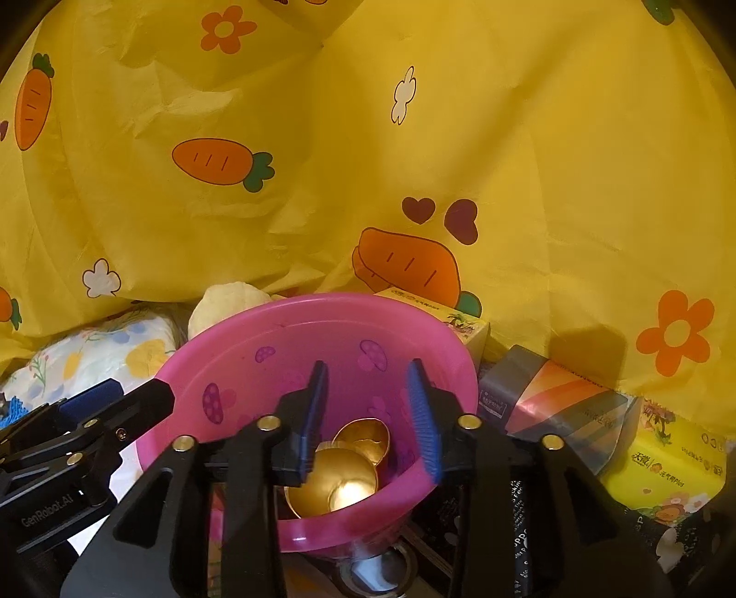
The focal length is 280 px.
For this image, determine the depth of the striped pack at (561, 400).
20.0 cm.
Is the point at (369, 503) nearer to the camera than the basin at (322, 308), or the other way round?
The point at (369, 503).
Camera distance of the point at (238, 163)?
37.9 cm.
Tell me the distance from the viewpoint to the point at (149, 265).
33.5 cm.
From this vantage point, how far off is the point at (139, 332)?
31.9 cm.
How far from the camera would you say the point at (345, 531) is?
8.5 cm.
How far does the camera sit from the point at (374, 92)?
28.7 cm.
